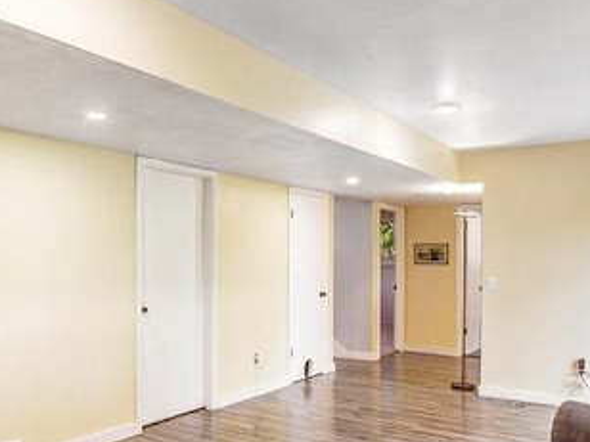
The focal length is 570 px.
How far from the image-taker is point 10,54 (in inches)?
87.2

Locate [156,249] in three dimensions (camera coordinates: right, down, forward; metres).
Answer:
(-1.19, 0.25, 4.76)

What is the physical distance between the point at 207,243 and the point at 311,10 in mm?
3054

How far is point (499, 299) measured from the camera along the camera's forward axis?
5.74 meters

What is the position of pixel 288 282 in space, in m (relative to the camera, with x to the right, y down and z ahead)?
(-0.09, 0.69, 6.27)

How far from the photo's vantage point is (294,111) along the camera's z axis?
3334mm

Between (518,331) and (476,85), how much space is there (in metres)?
2.96

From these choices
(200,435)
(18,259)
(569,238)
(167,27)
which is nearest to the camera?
(167,27)

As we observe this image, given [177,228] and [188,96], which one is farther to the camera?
[177,228]

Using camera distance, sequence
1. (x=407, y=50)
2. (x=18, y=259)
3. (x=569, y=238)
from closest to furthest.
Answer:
(x=407, y=50)
(x=18, y=259)
(x=569, y=238)

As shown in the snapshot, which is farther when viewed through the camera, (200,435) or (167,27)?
(200,435)

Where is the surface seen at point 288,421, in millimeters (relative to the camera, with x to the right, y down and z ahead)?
(-65, 1733, 4756)

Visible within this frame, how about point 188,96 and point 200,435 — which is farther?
point 200,435

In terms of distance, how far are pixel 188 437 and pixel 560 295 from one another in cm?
366

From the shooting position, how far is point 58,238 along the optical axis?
3.89 metres

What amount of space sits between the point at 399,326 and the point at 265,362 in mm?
3209

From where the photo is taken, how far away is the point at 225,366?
532 centimetres

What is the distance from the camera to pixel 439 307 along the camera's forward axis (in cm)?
819

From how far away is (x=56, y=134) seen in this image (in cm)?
377

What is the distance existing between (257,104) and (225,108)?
0.62ft

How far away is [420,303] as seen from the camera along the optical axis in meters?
8.36

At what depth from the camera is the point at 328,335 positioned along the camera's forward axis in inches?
274

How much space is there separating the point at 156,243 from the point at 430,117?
245 centimetres
